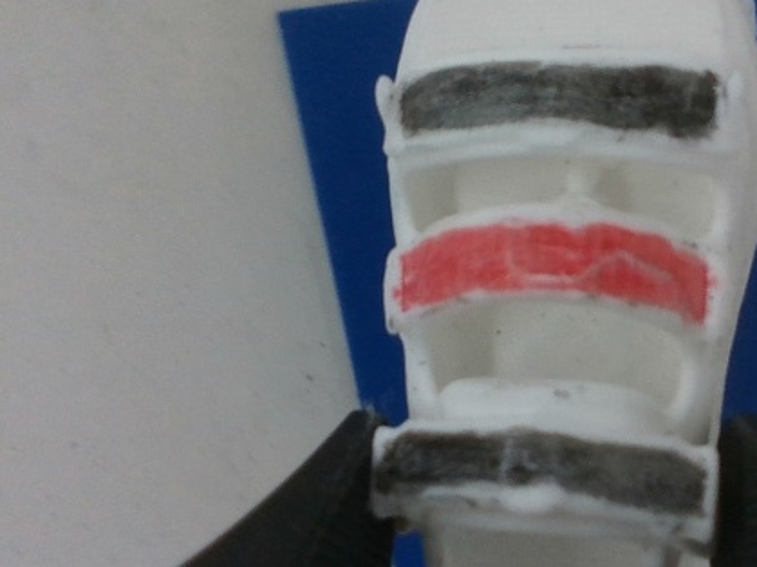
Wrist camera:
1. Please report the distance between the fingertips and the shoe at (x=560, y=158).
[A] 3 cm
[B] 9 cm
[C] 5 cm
[C] 5 cm
